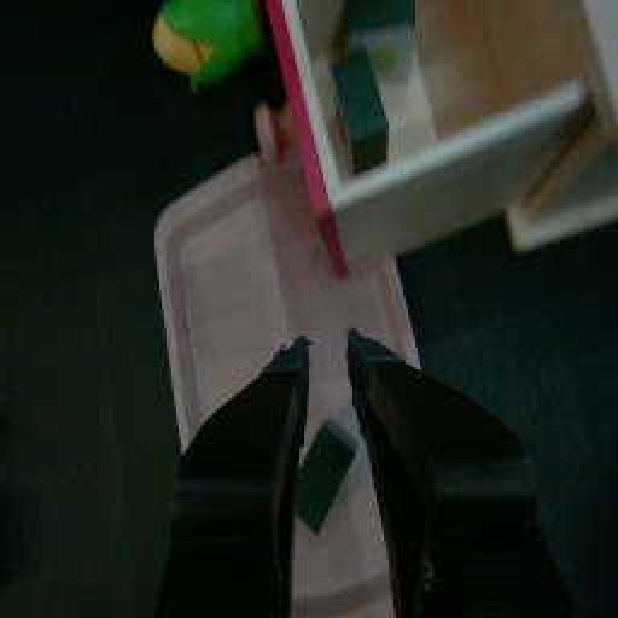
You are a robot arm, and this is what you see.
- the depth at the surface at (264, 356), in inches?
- About 9.3 inches
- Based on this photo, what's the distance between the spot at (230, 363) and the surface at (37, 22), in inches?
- About 10.9 inches
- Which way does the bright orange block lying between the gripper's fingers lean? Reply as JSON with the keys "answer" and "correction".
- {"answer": null, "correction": "The block between the gripper's fingers is dark green, not bright orange; its top end leans to the right."}
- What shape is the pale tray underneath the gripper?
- Rectangular with rounded corners
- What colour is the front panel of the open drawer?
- Pinkish red
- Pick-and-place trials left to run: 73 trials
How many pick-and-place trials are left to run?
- 73 trials
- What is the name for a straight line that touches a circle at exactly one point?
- A straight line that touches a circle at exactly one point is called a tangent.
